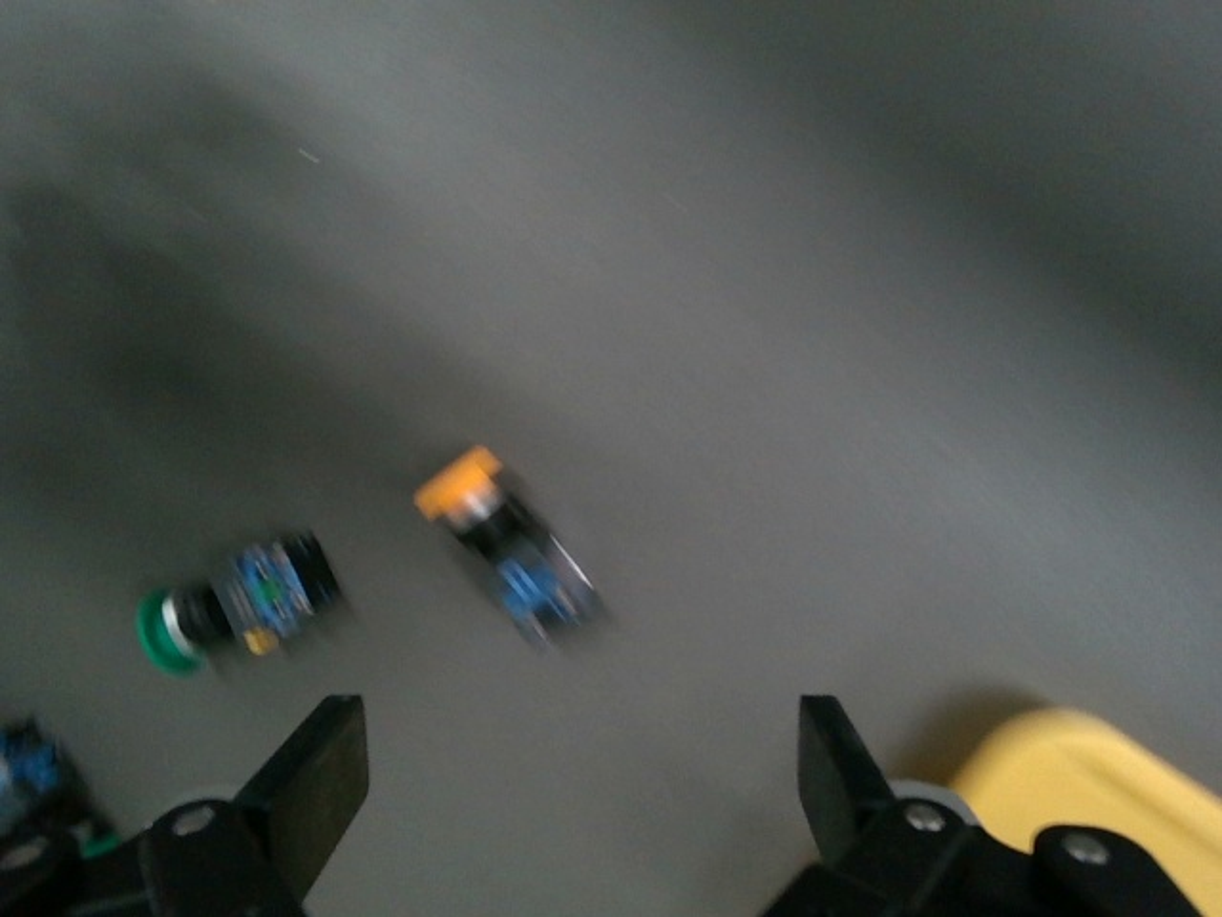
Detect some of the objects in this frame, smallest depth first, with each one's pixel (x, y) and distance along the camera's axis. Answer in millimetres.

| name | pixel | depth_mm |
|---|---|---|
| yellow plastic object | [474, 470] | 309 |
| yellow plastic object | [1037, 770] | 330 |

